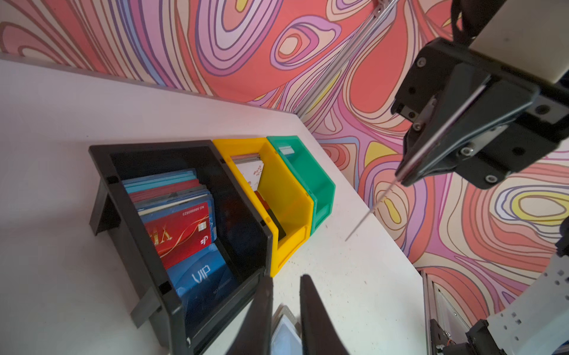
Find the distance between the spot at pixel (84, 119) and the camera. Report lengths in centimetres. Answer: ~25.5 cm
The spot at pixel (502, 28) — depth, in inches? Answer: ~4.7 in
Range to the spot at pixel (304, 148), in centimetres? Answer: ~46.1 cm
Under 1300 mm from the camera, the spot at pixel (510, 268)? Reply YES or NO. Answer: YES
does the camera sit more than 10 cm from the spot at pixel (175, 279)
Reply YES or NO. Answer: YES
